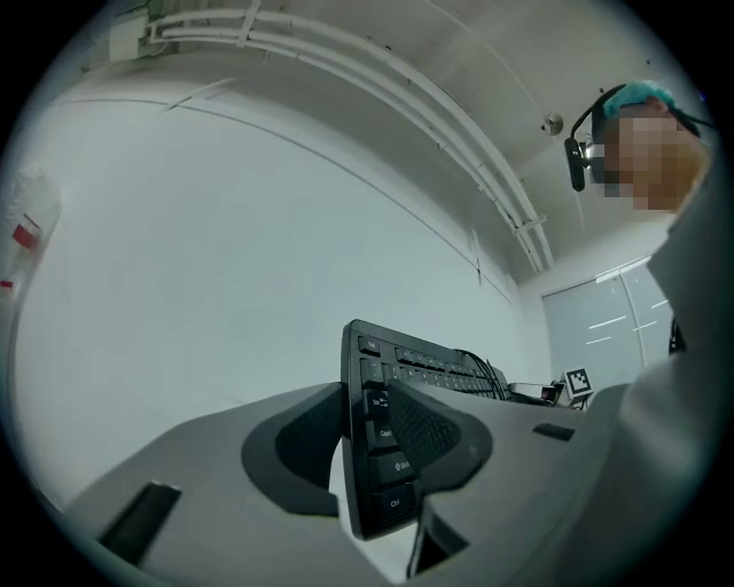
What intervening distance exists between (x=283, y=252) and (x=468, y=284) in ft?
3.96

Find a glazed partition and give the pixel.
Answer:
[609, 322]

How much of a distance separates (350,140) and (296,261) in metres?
1.18

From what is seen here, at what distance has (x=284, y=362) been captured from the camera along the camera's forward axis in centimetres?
45.9

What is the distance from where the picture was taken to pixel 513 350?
137.4 cm

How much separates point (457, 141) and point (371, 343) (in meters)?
1.63

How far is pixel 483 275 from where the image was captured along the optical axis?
139.1 centimetres

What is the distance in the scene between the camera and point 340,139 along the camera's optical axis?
1006 millimetres

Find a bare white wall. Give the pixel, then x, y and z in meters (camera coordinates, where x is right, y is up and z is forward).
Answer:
[229,252], at (-0.443, 0.129, 0.462)

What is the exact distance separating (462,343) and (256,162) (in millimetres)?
1432

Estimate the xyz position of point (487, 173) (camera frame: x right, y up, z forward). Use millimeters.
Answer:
(1010, 1009, 1114)

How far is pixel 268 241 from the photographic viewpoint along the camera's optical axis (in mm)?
542

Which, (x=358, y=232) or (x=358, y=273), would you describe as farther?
(x=358, y=232)

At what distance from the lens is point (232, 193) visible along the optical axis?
510 mm

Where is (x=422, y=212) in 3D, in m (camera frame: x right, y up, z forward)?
(0.393, 0.582, 1.155)

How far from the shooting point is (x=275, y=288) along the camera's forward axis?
51.1 centimetres

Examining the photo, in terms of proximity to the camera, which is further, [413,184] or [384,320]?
[413,184]

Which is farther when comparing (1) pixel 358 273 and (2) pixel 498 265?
(2) pixel 498 265

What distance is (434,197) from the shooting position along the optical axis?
4.706ft
